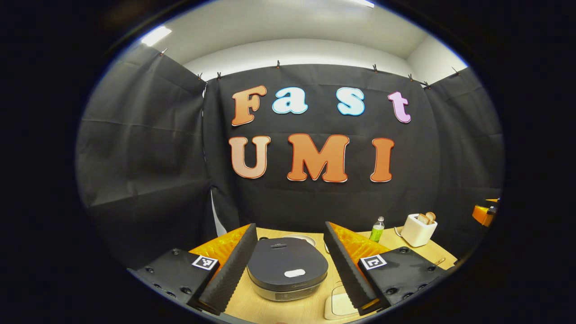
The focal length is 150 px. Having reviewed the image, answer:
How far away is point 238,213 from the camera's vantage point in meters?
1.104

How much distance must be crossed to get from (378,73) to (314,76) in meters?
0.533

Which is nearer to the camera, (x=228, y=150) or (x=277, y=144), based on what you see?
(x=277, y=144)

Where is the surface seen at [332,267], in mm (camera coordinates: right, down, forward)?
(190, 506, 443)

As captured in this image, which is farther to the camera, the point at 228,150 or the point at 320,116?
the point at 228,150

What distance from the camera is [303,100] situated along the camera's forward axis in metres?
0.865

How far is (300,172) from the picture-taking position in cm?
87.3

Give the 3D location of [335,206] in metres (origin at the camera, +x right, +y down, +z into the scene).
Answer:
(0.301, 0.307, 0.835)

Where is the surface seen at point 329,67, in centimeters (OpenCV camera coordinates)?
(31.2, -82.5, 81.8)

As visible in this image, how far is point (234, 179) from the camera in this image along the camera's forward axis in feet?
3.423

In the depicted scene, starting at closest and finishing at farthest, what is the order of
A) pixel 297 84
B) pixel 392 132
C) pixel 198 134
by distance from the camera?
1. pixel 392 132
2. pixel 297 84
3. pixel 198 134

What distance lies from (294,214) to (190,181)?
0.767 meters

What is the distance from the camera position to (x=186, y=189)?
2.551 ft

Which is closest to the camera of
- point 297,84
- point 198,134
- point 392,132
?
point 392,132

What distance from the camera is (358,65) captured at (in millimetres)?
794

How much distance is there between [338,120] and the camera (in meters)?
0.821

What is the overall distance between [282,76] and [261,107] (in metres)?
0.330

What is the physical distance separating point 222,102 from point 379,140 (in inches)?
46.61

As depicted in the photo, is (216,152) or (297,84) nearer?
(297,84)

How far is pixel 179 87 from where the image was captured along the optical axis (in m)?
0.668

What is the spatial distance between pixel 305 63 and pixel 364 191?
44.96 inches

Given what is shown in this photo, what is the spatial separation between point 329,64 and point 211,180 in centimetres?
140.1

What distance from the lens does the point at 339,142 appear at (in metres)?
0.817
